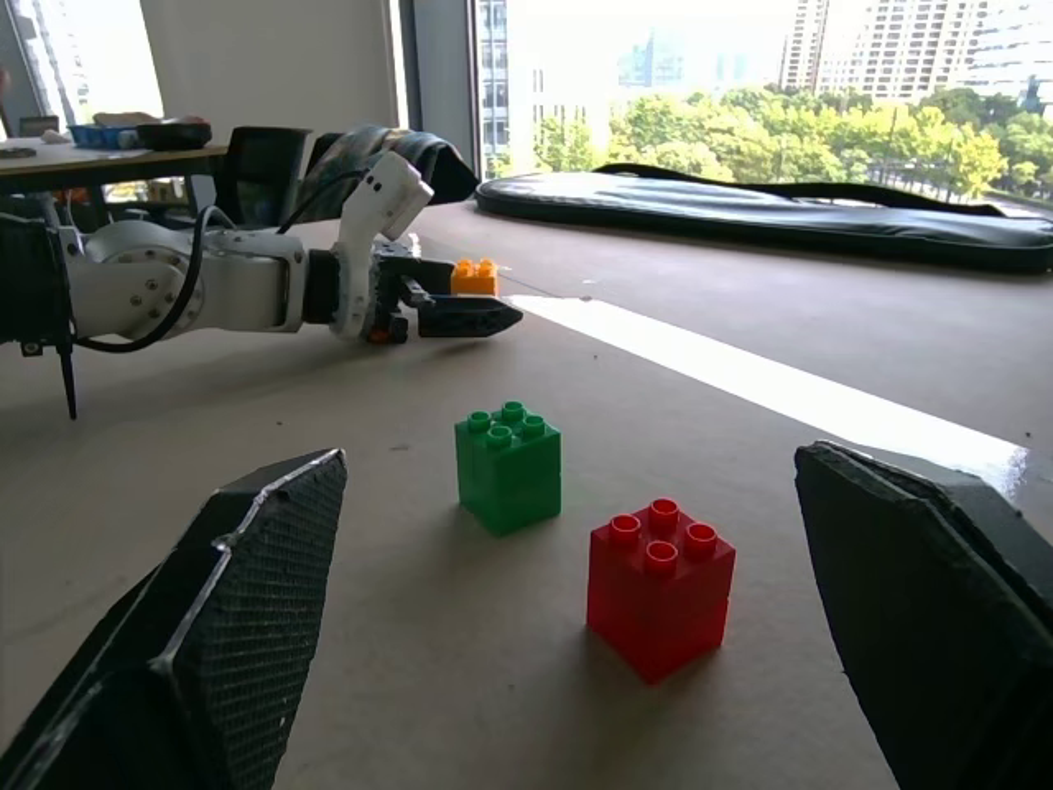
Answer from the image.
Q1. How wide is the green cube at (509, 469), so I know how far to open the claw?
A1. 4.2 centimeters.

Q2. Depth estimate for the green cube at (509, 469), please.
A2. 24.5 centimeters.

Q3. how far is it the red cube at (658, 585) to the green cube at (509, 469)
A3. 8.3 centimeters.

